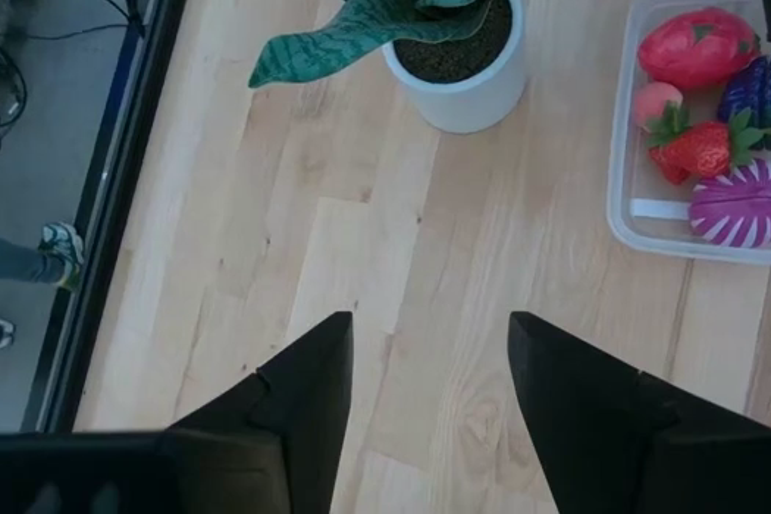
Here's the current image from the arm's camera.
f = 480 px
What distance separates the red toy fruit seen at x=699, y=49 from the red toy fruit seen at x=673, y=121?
4 centimetres
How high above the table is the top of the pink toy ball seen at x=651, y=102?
3 centimetres
